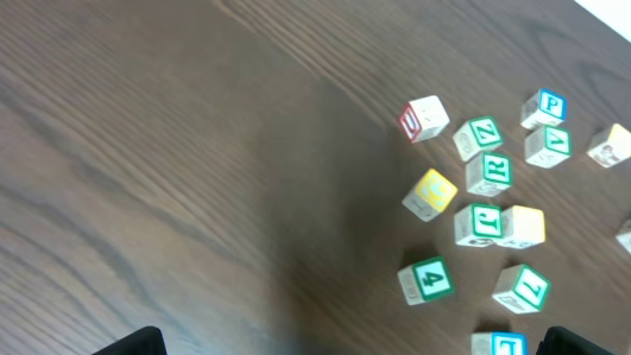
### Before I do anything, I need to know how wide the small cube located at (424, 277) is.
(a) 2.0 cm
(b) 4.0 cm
(b)

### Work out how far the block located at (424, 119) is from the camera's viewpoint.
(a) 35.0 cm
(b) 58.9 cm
(a)

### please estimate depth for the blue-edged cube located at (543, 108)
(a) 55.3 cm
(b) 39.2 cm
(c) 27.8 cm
(b)

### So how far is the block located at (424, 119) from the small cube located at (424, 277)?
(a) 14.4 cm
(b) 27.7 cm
(a)

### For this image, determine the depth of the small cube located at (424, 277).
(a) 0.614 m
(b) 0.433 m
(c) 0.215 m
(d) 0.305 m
(d)

